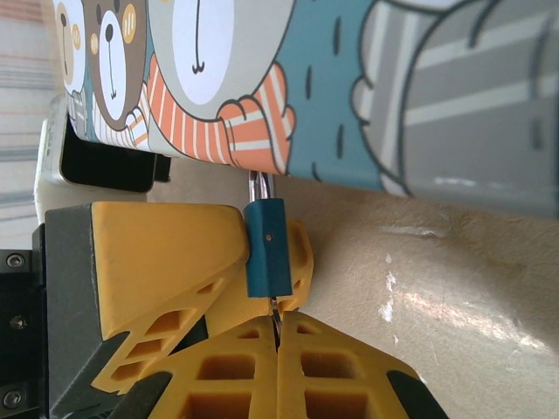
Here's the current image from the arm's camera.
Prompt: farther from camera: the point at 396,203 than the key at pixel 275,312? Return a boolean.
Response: true

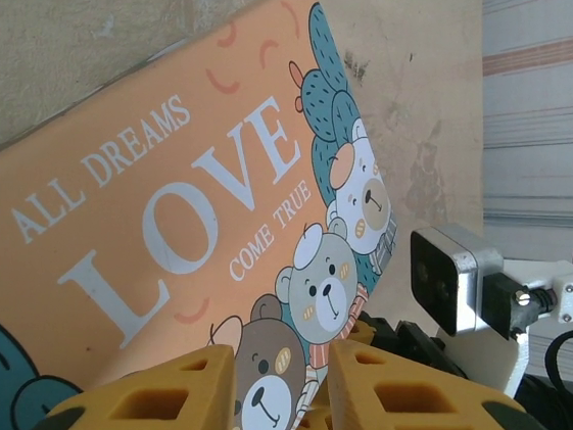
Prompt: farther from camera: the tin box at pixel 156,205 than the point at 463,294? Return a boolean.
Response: false

